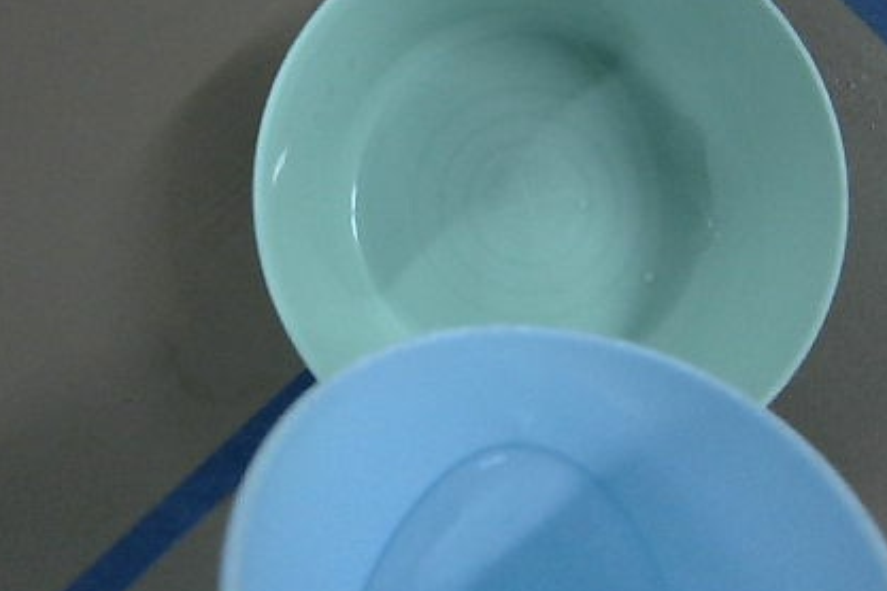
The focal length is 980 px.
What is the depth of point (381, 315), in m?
0.230
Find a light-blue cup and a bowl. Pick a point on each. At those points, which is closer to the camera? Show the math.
Light-blue cup: at (500, 509), depth ≈ 15.8 cm
Bowl: at (543, 117), depth ≈ 23.6 cm
Comparison: 15.8 < 23.6
Answer: light-blue cup
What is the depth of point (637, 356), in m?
0.143
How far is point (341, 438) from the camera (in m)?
0.142
